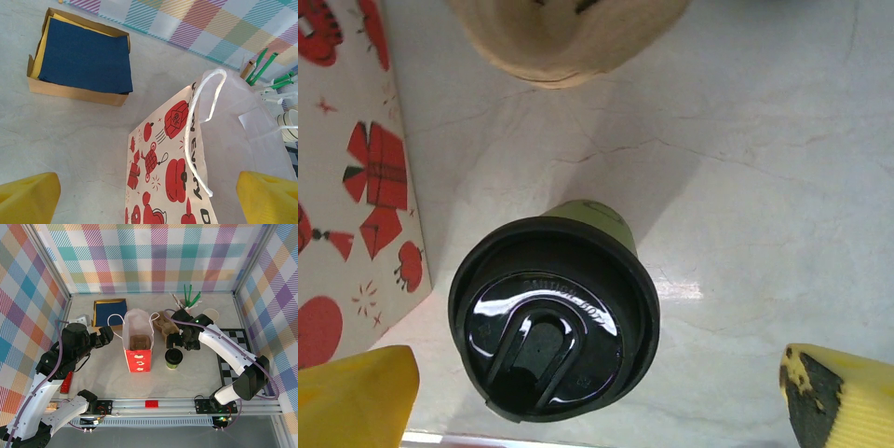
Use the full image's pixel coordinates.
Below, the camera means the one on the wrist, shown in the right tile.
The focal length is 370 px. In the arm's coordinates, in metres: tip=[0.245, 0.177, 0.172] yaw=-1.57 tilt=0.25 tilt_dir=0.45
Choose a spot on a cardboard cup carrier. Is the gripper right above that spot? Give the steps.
Cardboard cup carrier: pixel (569, 37)
Spot straight below the gripper: (609, 298)
Offset right in the picture ≈ -0.021 m
Offset up in the picture ≈ 0.098 m
Picture right, in the arm's axes = (cos(yaw), sin(yaw)) = (cos(-1.57), sin(-1.57)) = (0.001, -1.000)
Picture up, in the arm's axes = (-sin(yaw), cos(yaw)) = (1.000, 0.001)
Move = offset right × picture right + offset up × picture up = -0.021 × (0.001, -1.000) + 0.098 × (1.000, 0.001) = (0.098, 0.021) m
Target = tip + move = (0.245, 0.177) + (0.098, 0.021) = (0.343, 0.198) m
Length of the move = √(0.098² + 0.021²) = 0.100 m
Lined up (within 0.02 m)? 0.100 ≥ 0.02, so no
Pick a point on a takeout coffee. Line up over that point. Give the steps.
Takeout coffee: pixel (554, 322)
Spot straight below the gripper: (609, 298)
Offset right in the picture ≈ -0.020 m
Offset up in the picture ≈ -0.011 m
Picture right, in the arm's axes = (cos(yaw), sin(yaw)) = (cos(-1.57), sin(-1.57)) = (0.001, -1.000)
Picture up, in the arm's axes = (-sin(yaw), cos(yaw)) = (1.000, 0.001)
Move = offset right × picture right + offset up × picture up = -0.020 × (0.001, -1.000) + (-0.011) × (1.000, 0.001) = (-0.011, 0.020) m
Target = tip + move = (0.245, 0.177) + (-0.011, 0.020) = (0.234, 0.197) m
Length of the move = √((-0.011)² + 0.020²) = 0.023 m
Already lined up (within 0.02 m)? 0.023 ≥ 0.02, so no
